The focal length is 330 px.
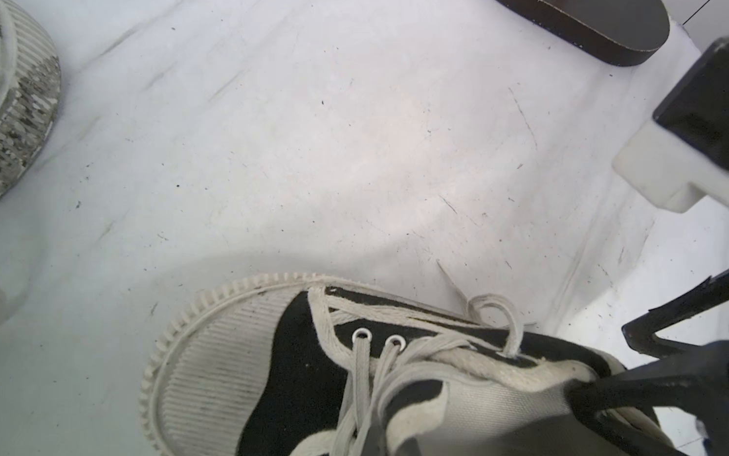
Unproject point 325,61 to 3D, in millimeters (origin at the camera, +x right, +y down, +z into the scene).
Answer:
(-27, -114, 256)

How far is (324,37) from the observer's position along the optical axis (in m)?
0.26

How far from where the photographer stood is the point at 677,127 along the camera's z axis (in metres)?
0.11

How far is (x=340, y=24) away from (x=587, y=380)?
275mm

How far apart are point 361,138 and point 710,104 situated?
0.586 feet

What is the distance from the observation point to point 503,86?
284 mm

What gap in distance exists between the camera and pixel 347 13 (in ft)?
0.90

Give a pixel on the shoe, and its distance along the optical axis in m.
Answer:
(256, 392), 0.117 m

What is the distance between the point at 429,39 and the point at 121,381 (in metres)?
0.30

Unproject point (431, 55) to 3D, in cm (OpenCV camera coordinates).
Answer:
(5.7, -13.2, 27.9)

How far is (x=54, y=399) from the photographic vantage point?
0.524ft

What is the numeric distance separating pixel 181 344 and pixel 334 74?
0.20 meters

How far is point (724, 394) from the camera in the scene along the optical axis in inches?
3.48

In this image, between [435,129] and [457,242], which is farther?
[435,129]

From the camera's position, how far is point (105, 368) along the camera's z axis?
0.17 metres

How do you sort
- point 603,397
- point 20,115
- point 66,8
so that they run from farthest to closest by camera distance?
point 66,8, point 20,115, point 603,397

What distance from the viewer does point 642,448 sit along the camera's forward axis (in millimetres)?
116
